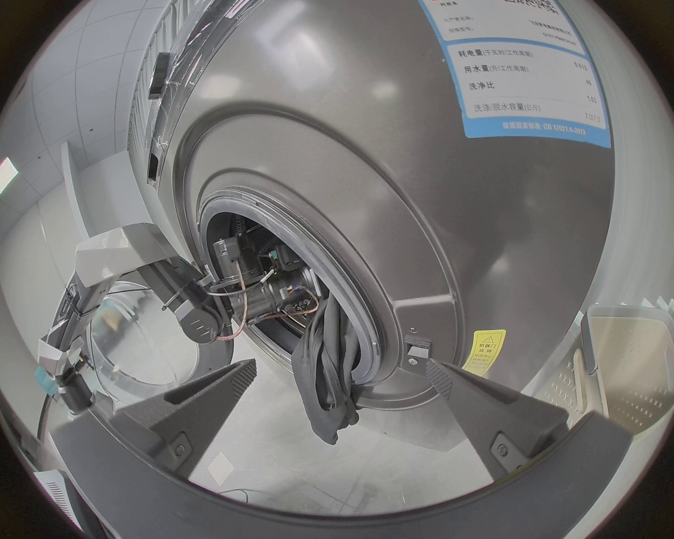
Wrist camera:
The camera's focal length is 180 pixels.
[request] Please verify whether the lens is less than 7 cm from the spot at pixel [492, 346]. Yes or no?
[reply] No
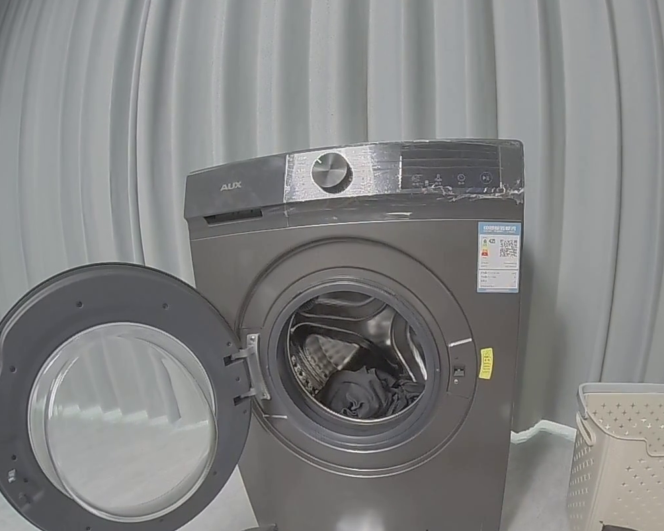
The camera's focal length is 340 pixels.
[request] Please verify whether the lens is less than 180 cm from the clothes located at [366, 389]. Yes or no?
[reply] Yes
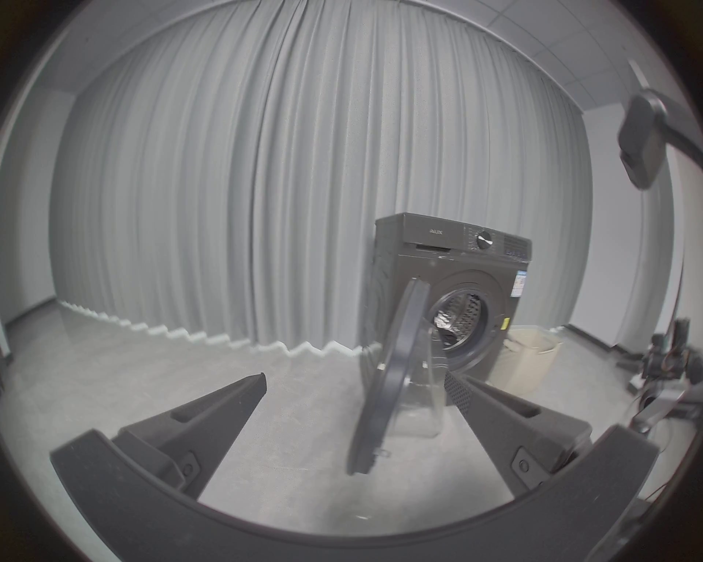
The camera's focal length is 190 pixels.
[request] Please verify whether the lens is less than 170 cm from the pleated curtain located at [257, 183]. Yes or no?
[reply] Yes
